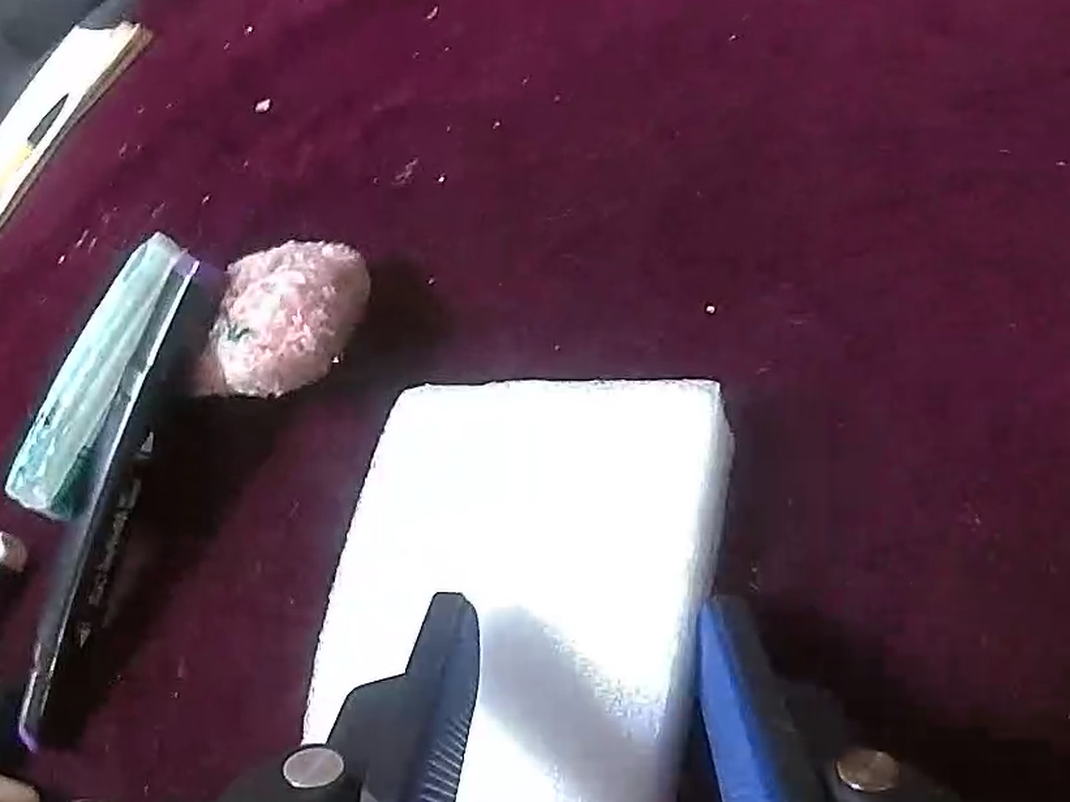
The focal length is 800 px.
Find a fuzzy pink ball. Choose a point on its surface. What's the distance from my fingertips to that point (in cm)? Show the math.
Where the fingertips would meet: at (587, 628), depth: about 12.9 cm
Fuzzy pink ball: at (292, 300), depth: about 16.8 cm
Ahead = object depth - fingertip depth = 16.8 - 12.9 = 3.9 cm
Right of the fingertips: about -6.5 cm
Down from the fingertips: about -6.0 cm
Distance = sqrt(ahead^2 + right^2 + down^2) = sqrt(3.9^2 + (-6.5)^2 + (-6.0)^2) = 9.7 cm
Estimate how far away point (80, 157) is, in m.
0.387
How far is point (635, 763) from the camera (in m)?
0.109
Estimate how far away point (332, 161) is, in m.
0.249
